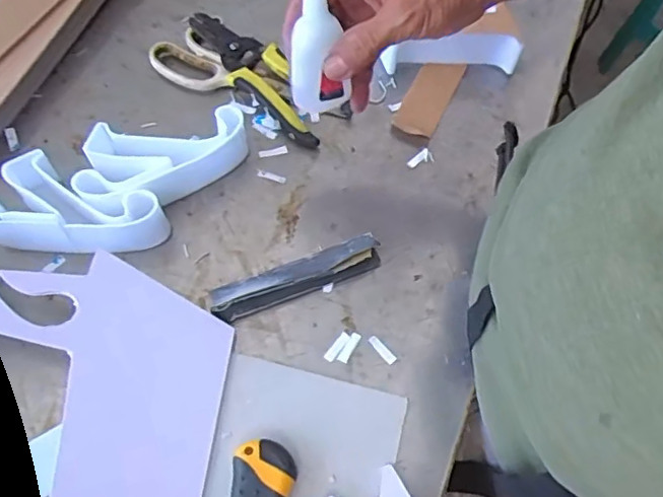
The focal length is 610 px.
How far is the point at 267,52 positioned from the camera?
22.02 inches

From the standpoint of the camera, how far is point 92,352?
42.6 centimetres

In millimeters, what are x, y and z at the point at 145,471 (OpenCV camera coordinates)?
(-120, 145, 402)

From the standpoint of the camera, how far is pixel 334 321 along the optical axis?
46.3cm

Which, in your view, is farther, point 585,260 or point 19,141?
point 19,141

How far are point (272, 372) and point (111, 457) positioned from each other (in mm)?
117

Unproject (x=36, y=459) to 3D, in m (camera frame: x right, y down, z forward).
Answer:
(-0.194, 0.139, 0.411)

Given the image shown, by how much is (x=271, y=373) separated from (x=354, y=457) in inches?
3.30

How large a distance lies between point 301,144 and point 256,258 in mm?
115

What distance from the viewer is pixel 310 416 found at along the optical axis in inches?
16.85

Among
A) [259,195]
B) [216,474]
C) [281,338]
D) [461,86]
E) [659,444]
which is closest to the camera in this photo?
[659,444]

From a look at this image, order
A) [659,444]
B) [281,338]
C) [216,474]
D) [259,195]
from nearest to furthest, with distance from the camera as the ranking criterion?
[659,444] → [216,474] → [281,338] → [259,195]

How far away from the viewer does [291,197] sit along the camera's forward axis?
0.516m

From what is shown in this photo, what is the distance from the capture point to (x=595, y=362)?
0.835ft

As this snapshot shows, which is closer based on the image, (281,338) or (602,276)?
(602,276)

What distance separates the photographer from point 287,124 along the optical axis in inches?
21.17

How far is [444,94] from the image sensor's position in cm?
57.5

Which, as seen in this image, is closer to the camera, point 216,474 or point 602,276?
point 602,276

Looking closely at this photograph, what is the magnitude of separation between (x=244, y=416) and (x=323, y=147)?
0.241 m

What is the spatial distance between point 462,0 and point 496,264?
0.567 feet

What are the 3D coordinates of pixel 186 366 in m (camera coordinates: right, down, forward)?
(-0.102, 0.084, 0.436)

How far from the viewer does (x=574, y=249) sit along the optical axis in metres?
0.267

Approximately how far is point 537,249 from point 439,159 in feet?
0.846
